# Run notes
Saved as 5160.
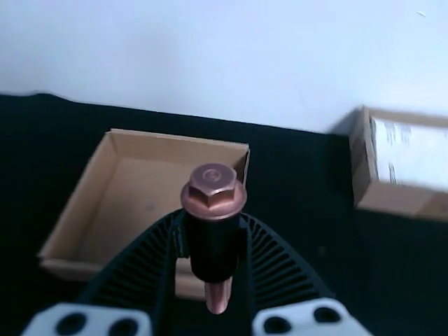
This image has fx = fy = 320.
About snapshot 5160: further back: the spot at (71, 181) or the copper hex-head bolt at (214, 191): the spot at (71, 181)
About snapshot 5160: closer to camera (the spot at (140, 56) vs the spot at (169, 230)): the spot at (169, 230)
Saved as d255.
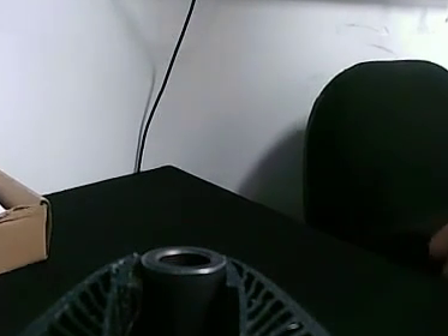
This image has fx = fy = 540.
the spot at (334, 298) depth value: 45 cm
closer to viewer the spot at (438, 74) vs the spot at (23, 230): the spot at (23, 230)
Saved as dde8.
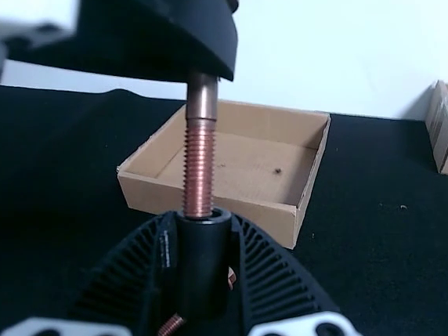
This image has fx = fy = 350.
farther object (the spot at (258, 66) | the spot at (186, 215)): the spot at (258, 66)
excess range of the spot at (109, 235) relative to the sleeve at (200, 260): 19 cm
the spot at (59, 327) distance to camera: 7 cm
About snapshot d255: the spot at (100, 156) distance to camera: 62 cm
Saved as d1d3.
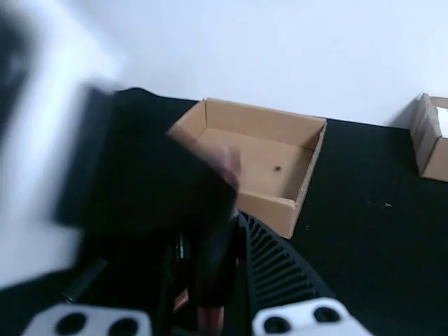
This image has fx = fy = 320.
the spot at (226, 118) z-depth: 40 cm
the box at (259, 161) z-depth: 37 cm
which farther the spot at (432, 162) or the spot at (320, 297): the spot at (432, 162)
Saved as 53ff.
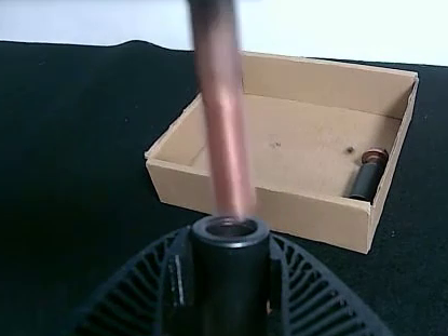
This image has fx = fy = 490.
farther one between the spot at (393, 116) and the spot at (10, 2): the spot at (10, 2)
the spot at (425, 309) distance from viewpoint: 27 cm
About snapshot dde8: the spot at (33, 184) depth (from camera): 36 cm
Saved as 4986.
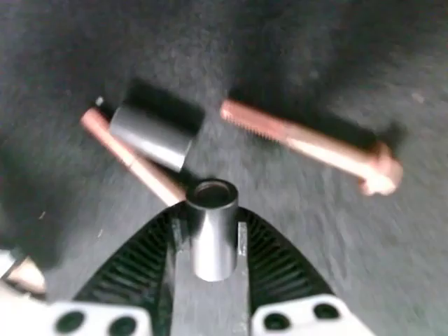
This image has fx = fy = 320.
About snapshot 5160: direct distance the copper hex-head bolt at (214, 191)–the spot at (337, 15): 27 cm
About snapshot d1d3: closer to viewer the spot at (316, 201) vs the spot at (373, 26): the spot at (316, 201)
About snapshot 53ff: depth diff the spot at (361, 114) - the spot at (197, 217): 6 cm
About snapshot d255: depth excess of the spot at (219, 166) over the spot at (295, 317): 69 cm
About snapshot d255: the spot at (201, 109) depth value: 73 cm
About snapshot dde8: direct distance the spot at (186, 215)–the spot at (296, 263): 4 cm
